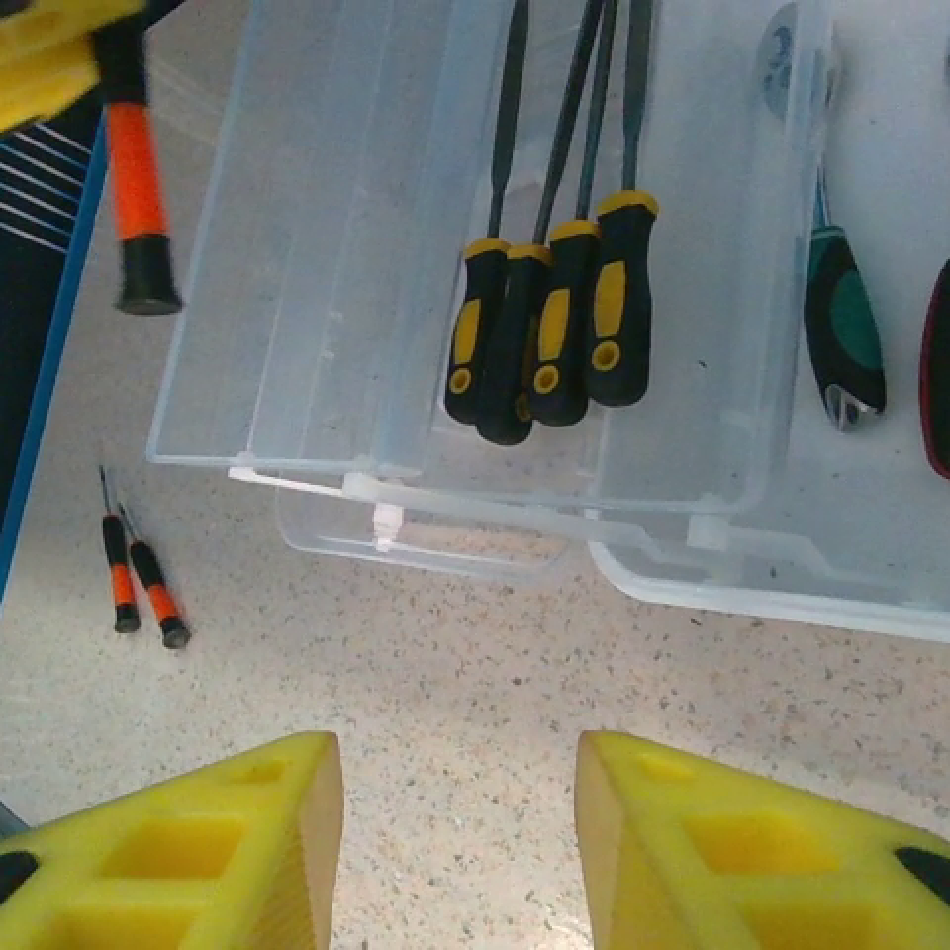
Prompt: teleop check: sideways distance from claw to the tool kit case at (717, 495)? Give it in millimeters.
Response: Right: 59 millimeters

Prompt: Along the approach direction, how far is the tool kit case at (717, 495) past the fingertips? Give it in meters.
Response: 0.087 meters

